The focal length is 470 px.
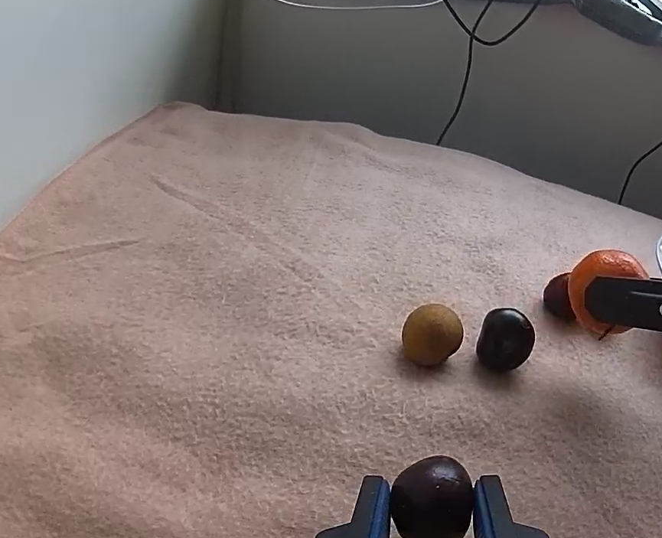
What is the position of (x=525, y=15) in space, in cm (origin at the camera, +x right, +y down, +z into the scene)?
(18.1, -27.7, 41.4)

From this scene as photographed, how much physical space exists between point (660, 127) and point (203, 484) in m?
0.572

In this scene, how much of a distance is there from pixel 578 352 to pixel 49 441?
0.232 metres

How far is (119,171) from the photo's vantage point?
11.35 inches

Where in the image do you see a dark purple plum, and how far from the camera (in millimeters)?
[432,503], 99 millimeters

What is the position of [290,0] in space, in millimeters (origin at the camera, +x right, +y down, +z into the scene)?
(-59, -294, 454)

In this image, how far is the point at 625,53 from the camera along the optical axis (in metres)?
0.409

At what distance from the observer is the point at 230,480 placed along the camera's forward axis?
13.5 centimetres

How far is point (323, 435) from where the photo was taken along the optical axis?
15.2 cm

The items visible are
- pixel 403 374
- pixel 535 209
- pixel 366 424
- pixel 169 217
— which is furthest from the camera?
pixel 535 209

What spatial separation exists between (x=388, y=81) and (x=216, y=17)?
0.204 meters

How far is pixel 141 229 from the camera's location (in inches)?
9.52

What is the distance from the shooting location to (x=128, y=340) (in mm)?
178

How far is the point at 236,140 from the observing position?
34.0 centimetres

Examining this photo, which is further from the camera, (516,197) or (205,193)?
(516,197)

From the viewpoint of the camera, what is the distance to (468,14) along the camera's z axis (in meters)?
0.428

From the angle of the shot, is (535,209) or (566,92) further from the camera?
(566,92)

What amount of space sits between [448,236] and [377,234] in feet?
0.137

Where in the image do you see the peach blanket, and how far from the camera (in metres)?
[174,335], 0.184 metres
